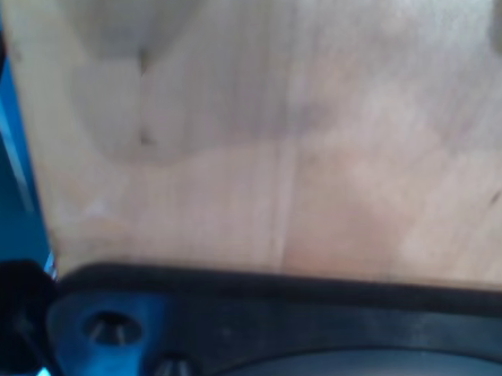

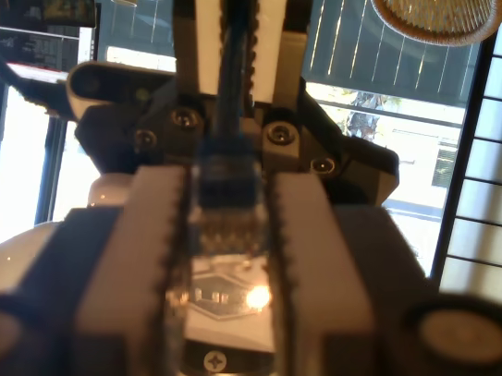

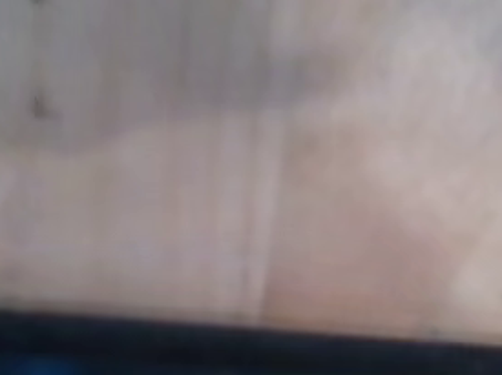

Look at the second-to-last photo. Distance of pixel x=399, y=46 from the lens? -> 224.9 cm
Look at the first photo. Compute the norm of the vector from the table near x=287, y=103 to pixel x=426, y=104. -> 2.0 cm
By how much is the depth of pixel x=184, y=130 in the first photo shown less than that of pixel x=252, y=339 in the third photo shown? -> 2.3 cm
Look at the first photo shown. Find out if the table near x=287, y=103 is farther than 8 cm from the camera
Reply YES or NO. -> YES
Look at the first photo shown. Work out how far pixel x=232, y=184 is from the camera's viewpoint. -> 11.2 cm
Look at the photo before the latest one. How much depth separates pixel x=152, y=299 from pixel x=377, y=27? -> 218.5 cm
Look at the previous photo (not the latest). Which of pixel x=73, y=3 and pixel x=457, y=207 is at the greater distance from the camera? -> Pixel x=457, y=207
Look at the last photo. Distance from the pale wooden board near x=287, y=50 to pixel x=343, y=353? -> 4.2 cm
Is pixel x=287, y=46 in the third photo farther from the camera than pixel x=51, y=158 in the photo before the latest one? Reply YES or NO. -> NO
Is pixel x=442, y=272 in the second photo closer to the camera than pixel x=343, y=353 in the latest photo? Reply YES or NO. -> NO
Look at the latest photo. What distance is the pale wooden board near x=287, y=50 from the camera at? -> 10.0 cm
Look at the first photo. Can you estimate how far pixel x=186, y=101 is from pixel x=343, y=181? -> 2.8 cm
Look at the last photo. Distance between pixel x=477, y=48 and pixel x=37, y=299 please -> 5.6 cm
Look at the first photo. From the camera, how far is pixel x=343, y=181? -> 11.1 cm
